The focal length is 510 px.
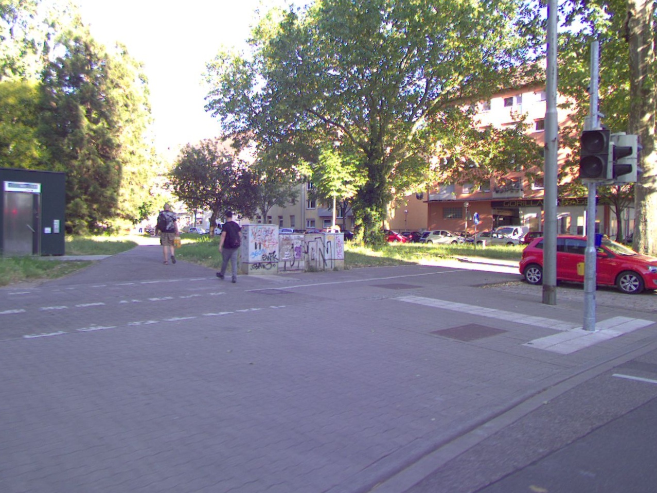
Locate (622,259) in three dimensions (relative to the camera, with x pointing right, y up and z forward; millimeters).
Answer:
(7631, -305, 14325)

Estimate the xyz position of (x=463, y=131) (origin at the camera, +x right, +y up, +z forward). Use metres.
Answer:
(9.85, 8.11, 38.62)

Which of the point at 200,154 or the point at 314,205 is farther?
the point at 314,205

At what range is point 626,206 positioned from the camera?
4376 centimetres

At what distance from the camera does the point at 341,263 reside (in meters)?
17.5

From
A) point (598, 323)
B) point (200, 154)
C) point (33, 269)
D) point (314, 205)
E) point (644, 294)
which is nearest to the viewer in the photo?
point (598, 323)

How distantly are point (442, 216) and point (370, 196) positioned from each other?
23824 mm

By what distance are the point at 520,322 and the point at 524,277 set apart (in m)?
8.10

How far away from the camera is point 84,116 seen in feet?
104

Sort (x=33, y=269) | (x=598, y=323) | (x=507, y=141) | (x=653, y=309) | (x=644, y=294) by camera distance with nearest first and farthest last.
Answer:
(x=598, y=323)
(x=653, y=309)
(x=33, y=269)
(x=644, y=294)
(x=507, y=141)

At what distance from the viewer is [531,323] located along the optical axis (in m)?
8.72

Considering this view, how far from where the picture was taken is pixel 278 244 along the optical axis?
15.5m

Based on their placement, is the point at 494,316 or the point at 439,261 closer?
the point at 494,316

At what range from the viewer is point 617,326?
8894mm

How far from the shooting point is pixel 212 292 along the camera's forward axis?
416 inches

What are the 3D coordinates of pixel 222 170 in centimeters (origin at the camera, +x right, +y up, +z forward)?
(-926, 635, 4365)

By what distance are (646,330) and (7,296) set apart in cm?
1116

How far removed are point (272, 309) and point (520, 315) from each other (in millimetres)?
4359

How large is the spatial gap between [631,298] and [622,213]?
35382 millimetres

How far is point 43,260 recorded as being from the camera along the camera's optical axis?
532 inches

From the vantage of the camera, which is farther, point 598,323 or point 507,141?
point 507,141

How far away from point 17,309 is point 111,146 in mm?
28176

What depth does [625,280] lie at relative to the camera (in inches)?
560
